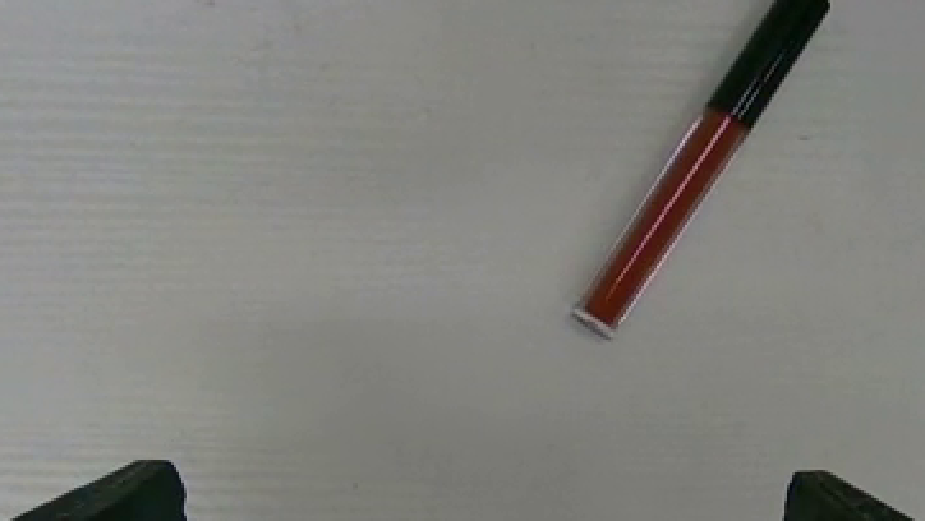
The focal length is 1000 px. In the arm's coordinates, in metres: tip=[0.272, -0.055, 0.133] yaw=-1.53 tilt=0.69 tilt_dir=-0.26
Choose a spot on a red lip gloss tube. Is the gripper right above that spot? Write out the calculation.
Red lip gloss tube: at (798, 11)
Where the gripper would land: (387, 337)
Offset right in the picture ≈ 0.104 m
Offset up in the picture ≈ 0.083 m
Picture right, in the arm's axes = (cos(yaw), sin(yaw)) = (cos(-1.53), sin(-1.53)) = (0.041, -0.999)
Picture up, in the arm's axes = (-sin(yaw), cos(yaw)) = (0.999, 0.041)
Move = offset right × picture right + offset up × picture up = 0.104 × (0.041, -0.999) + 0.083 × (0.999, 0.041) = (0.087, -0.100) m
New position = tip + move = (0.272, -0.055) + (0.087, -0.100) = (0.359, -0.155) m
Length of the move = √(0.087² + (-0.100)²) = 0.133 m
Lined up (within 0.02 m)? 0.133 ≥ 0.02, so no
